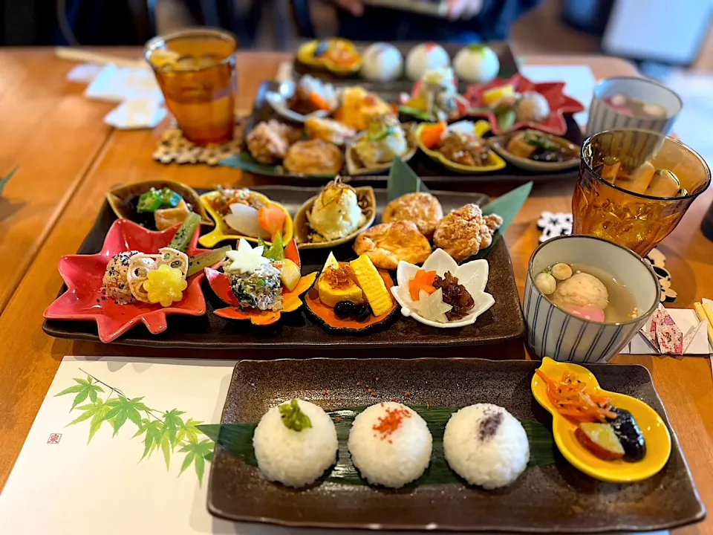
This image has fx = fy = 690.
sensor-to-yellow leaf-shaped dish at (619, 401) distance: 410 mm.
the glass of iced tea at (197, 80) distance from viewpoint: 619 mm.
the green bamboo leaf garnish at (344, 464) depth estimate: 405 mm.
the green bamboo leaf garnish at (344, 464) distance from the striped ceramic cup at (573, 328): 161 mm.
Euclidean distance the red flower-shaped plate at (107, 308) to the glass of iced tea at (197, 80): 248 mm.
